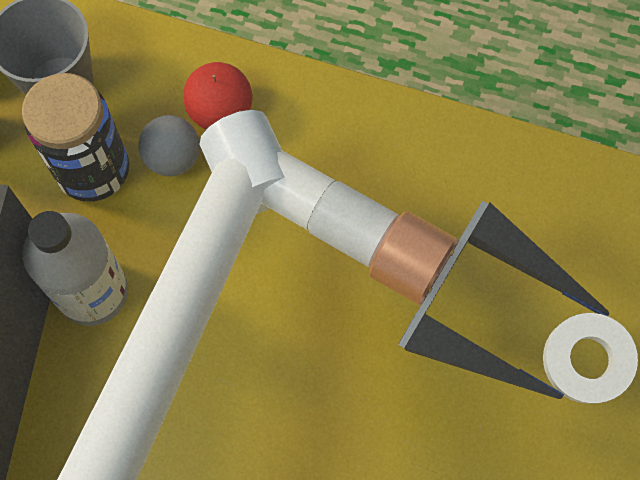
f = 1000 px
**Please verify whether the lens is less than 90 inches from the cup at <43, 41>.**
Yes.

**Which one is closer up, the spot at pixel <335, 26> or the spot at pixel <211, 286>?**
The spot at pixel <211, 286> is closer.

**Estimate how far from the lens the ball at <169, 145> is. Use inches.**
Roughly 35.6 inches.

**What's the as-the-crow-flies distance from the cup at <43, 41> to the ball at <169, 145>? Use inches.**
Best guess: 7.1 inches.

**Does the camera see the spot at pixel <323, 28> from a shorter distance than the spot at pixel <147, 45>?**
No.

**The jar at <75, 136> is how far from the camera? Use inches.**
Roughly 32.5 inches from the viewpoint.

